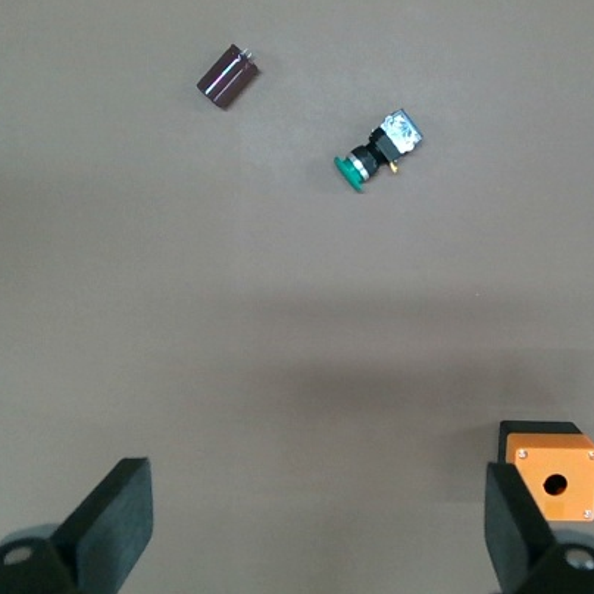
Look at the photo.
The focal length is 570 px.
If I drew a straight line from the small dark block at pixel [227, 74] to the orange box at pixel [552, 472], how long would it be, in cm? Around 46.8 cm, point to point.
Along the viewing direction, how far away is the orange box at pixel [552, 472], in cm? Looks like 52.2 cm.
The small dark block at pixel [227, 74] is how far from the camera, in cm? 50.8 cm or so.
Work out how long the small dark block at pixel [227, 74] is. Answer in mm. close to 54 mm
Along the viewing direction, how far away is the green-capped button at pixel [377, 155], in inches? Approximately 20.5 in.
